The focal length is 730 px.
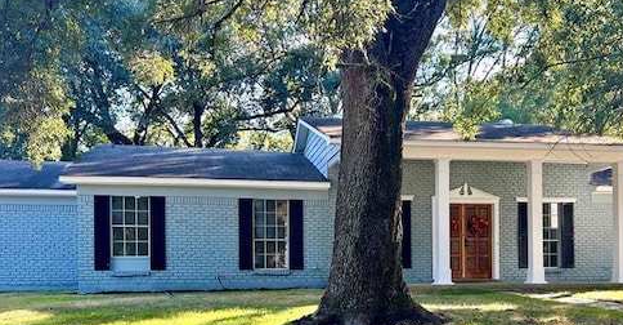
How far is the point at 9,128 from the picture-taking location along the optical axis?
12.1 metres

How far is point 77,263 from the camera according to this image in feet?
57.4

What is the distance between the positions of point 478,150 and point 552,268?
13.7 feet

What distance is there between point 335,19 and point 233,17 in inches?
261

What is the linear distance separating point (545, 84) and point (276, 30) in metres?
6.97

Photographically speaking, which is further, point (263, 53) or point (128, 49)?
point (263, 53)

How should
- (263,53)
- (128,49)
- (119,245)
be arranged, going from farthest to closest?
(263,53) → (119,245) → (128,49)

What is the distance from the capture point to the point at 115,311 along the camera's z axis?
457 inches

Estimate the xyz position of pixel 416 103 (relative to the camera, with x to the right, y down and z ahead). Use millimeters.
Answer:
(4292, -2396, 29757)

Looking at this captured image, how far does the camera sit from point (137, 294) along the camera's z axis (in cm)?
1546

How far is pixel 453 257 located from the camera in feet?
58.6

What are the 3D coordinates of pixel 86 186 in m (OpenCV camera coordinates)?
(-4.80, 0.51, 15.95)

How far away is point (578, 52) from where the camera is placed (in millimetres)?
12636

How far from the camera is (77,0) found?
39.5 ft

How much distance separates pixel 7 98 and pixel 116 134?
17537 mm

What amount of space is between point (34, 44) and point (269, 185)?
6.47 metres

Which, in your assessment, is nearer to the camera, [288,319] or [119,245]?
[288,319]

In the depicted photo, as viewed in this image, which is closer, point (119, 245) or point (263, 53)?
point (119, 245)

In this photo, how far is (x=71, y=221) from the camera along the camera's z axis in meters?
18.0

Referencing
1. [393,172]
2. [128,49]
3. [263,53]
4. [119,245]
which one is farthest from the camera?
[263,53]

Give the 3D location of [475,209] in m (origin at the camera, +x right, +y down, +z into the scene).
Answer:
(4.08, 1.17, 18.00)

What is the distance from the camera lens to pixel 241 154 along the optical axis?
19.4 meters

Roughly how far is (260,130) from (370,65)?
21.2m
